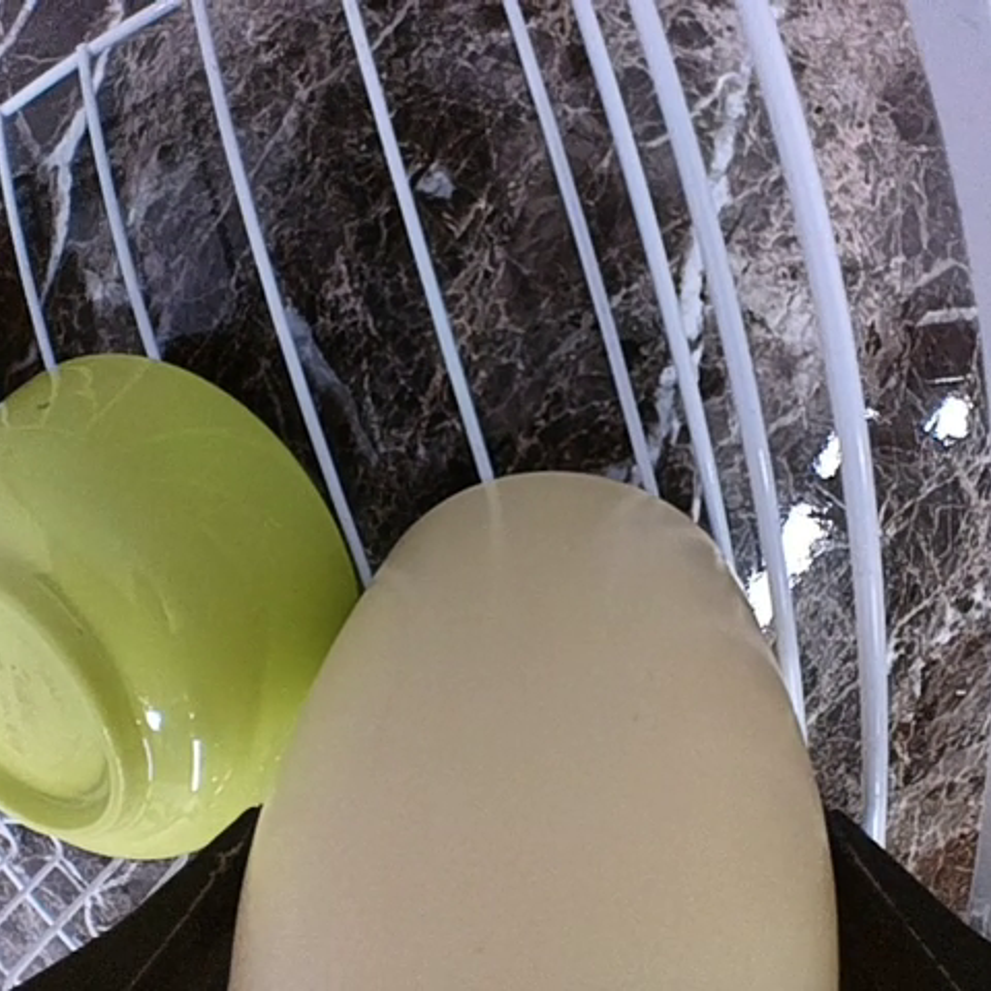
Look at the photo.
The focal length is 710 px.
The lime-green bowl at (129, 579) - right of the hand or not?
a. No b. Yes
a
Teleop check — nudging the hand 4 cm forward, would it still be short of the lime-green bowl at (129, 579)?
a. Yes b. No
b
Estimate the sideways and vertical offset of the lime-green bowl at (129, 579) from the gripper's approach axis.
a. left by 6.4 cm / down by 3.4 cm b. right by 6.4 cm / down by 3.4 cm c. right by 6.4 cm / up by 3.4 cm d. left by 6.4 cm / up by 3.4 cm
d
